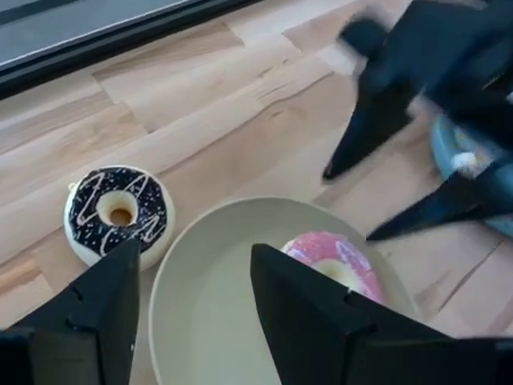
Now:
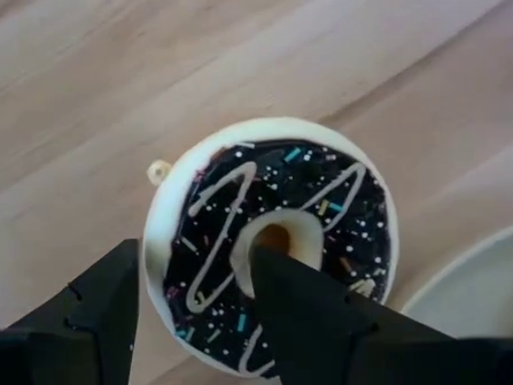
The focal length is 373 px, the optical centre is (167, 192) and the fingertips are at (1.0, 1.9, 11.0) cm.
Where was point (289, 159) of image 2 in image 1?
[117, 171]
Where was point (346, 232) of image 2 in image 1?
[144, 198]
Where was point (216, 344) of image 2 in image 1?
[89, 239]
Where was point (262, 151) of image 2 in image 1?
[106, 169]
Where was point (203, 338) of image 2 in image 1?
[84, 236]
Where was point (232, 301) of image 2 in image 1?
[96, 221]
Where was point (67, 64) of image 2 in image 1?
[41, 160]
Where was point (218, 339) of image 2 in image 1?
[90, 237]
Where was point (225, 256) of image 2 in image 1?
[94, 204]
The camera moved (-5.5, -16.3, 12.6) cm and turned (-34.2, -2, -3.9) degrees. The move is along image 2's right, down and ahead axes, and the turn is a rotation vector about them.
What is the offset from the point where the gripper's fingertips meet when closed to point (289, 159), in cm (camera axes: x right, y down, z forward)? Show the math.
Match in image 1: (117, 171)
Lens distortion: small
Corrected for the turn = (117, 171) rotated by (34.2, 2, 3.9) degrees = (130, -97)
Parallax in y = -97 - 159 = -256 px
Pixels from centre = -97 - 192 = -289 px
Depth = (focal length · move down - pixels from centre · move ahead) / parallax = (373 · (-16.3) - (-289) · 12.6) / (-256) = (-6079.9 - (-3641.4)) / (-256) = -2438.5 / (-256) = 9.5 cm
Right of the camera = (x - centre x) · depth / focal length = (289 - 167) · 9.5 / 373 = 3.1 cm
Down from the camera = (y - centre y) · depth / focal length = (159 - 192) · 9.5 / 373 = -0.8 cm
Offset = (right, down, depth) - fingertips = (3.1, -0.8, 9.5) - (1.0, 1.9, 11.0) = (2.1, -2.7, -1.5) cm
Between the fingers? no
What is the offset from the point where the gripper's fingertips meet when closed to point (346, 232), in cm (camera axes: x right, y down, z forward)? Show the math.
Match in image 1: (144, 198)
Lens distortion: small
Corrected for the turn = (144, 198) rotated by (34.2, 2, 3.9) degrees = (163, -54)
Parallax in y = -54 - 232 = -286 px
Pixels from centre = -54 - 192 = -246 px
Depth = (focal length · move down - pixels from centre · move ahead) / parallax = (373 · (-16.3) - (-246) · 12.6) / (-286) = (-6079.9 - (-3099.6)) / (-286) = -2980.3 / (-286) = 10.4 cm
Right of the camera = (x - centre x) · depth / focal length = (346 - 167) · 10.4 / 373 = 5.0 cm
Down from the camera = (y - centre y) · depth / focal length = (232 - 192) · 10.4 / 373 = 1.1 cm
Offset = (right, down, depth) - fingertips = (5.0, 1.1, 10.4) - (1.0, 1.9, 11.0) = (4.0, -0.8, -0.6) cm
Between the fingers? maybe
